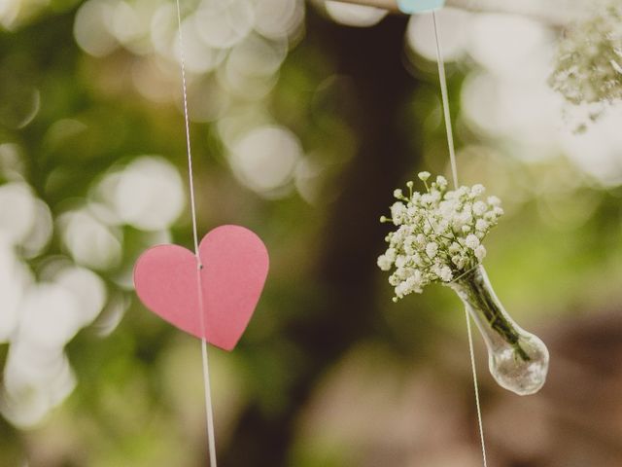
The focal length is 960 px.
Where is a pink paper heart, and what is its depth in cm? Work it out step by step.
Pixel: (216, 279)
Endpoints: (138, 295), (266, 273)
Size in the image = √((266 − 138)² + (295 − 273)²) = 130 px
Physical size ≈ 6.2 cm
Depth = focal length × physical size / size in the image = 960 × 6.2 / 130 = 45.8 cm
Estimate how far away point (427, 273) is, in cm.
43.8
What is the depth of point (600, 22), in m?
0.455
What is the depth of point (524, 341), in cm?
44.5
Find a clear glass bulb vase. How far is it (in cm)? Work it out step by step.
Pixel: (502, 336)
Endpoints: (465, 273), (536, 391)
Size in the image = √((536 − 465)² + (391 − 273)²) = 138 px
Physical size ≈ 6.4 cm
Depth = focal length × physical size / size in the image = 960 × 6.4 / 138 = 44.5 cm
